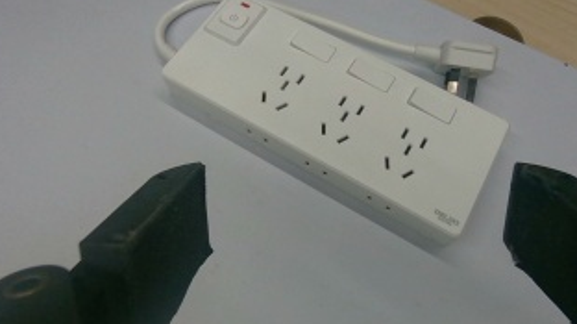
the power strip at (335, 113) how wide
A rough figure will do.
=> 88 mm
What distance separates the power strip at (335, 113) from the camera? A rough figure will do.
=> 252 mm
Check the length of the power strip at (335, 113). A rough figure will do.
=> 210 mm
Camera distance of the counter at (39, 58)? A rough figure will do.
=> 293 mm
